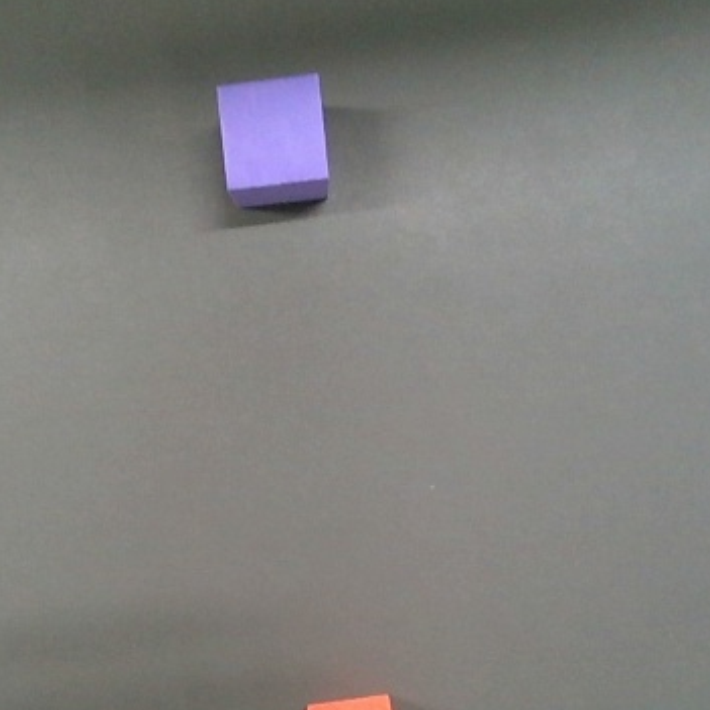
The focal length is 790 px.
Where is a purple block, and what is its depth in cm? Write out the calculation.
Position in the image: (274, 120)
Opposite edges: (267, 80), (281, 203)
Size in the image = √((281 − 267)² + (203 − 80)²) = 124 px
Physical size ≈ 7.2 cm
Distance from the camera = focal length × physical size / size in the image = 790 × 7.2 / 124 = 45.9 cm
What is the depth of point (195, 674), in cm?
58.2
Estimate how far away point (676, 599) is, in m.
0.561
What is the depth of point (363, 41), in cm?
51.5
